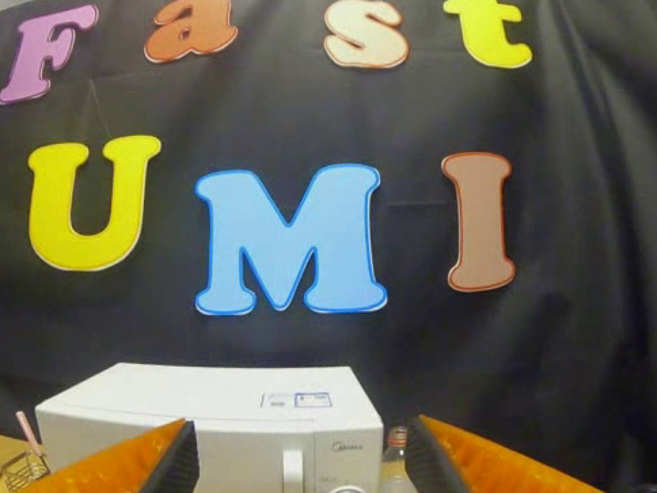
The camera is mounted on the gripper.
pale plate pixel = Can't see any pale plate.
camera-to-point at <198, 371> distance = 0.651 meters.
